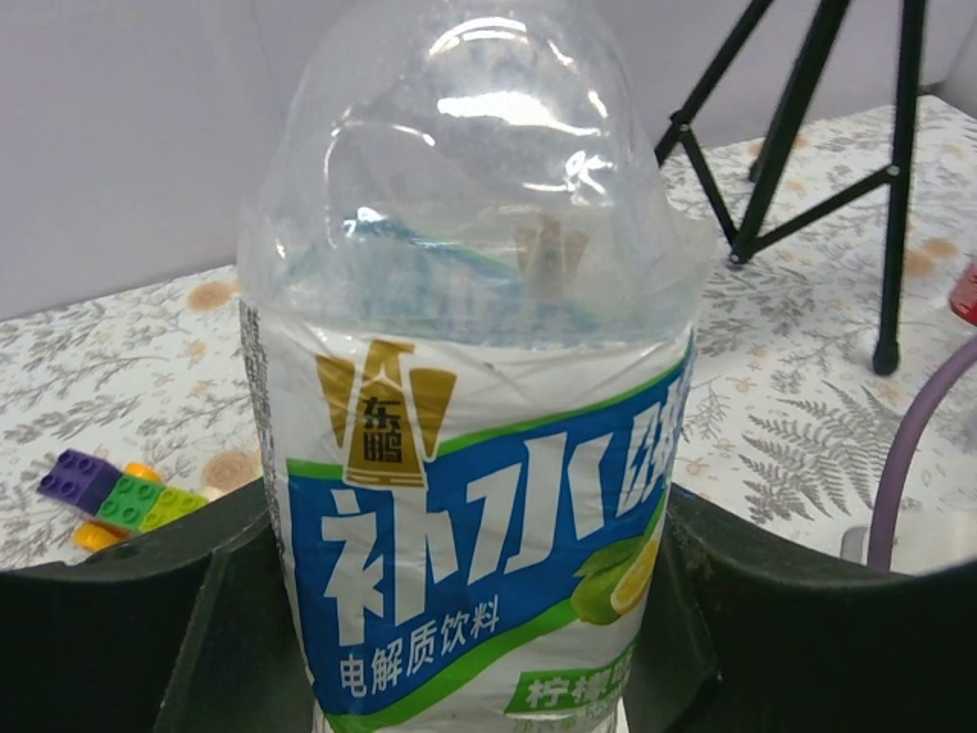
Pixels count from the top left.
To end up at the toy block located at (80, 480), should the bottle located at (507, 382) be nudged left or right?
Left
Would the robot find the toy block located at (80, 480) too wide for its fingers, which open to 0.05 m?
No
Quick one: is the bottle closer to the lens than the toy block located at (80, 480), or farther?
Closer
